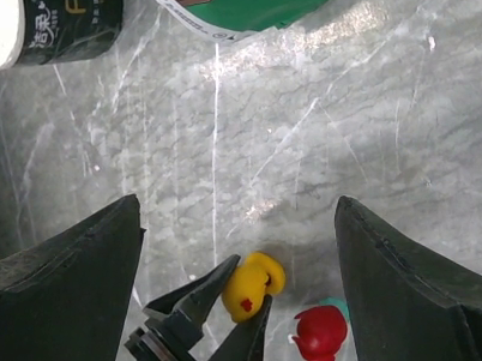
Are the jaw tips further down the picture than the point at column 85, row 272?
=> No.
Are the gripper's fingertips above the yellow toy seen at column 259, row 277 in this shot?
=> Yes.
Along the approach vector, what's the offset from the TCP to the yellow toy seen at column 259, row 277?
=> 7.5cm.
